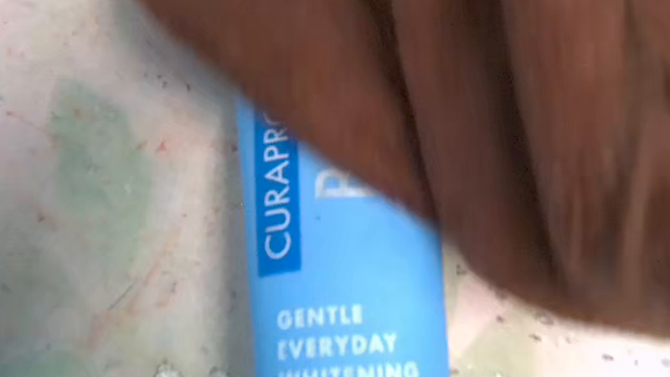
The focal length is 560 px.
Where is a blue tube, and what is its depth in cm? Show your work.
Location: (343, 261)
Edge pixels: (254, 352), (446, 339)
Size in pixels = √((446 − 254)² + (352 − 339)²) = 192 px
Real size ≈ 2.9 cm
Depth = focal length × real size ÷ size in pixels = 560 × 2.9 ÷ 192 = 8.5 cm
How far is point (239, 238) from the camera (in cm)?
10.6
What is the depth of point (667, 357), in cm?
10.3
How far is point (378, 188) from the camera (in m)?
0.086
